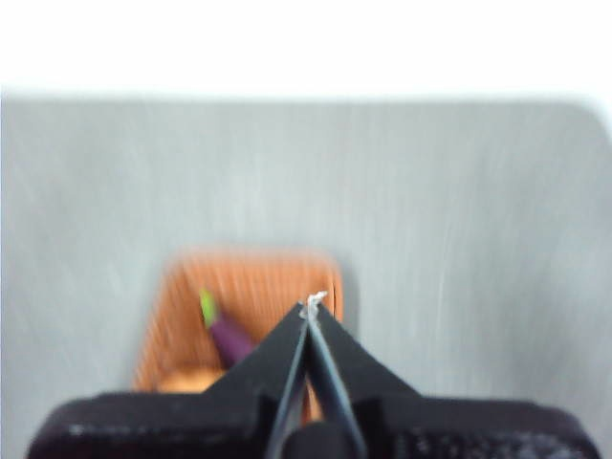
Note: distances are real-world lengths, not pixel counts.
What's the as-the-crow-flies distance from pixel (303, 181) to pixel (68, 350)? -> approx. 35.9 cm
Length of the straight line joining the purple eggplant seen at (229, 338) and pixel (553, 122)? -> approx. 57.6 cm
